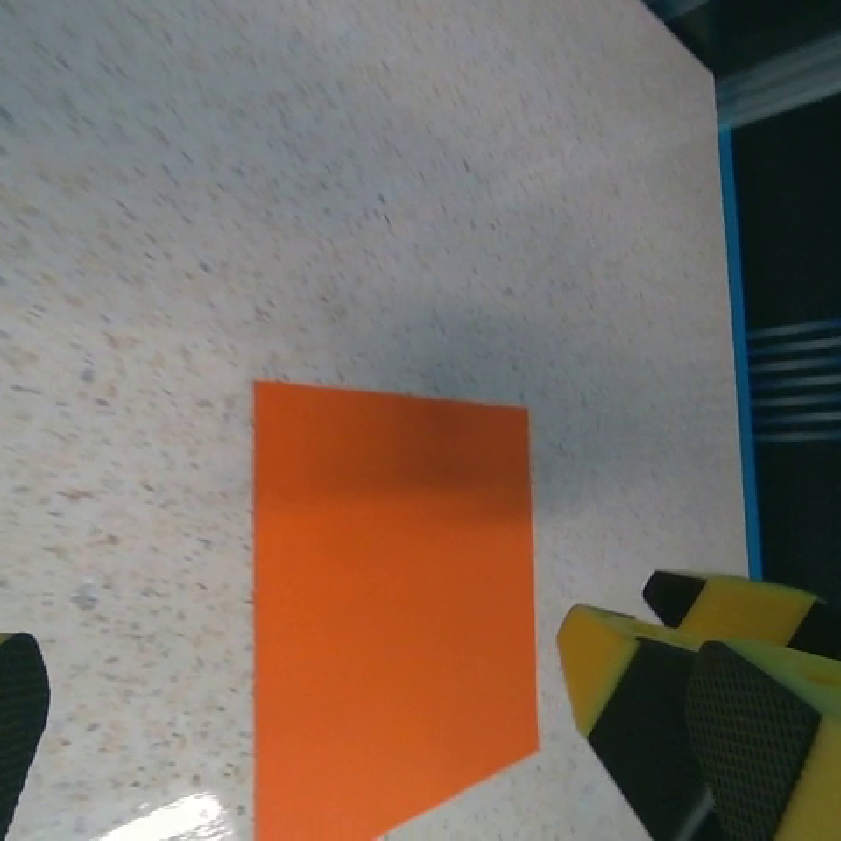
am i left of the orange sheet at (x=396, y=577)
Answer: Yes.
Guess how far the orange sheet is from the lens.
Answer: 317 millimeters.
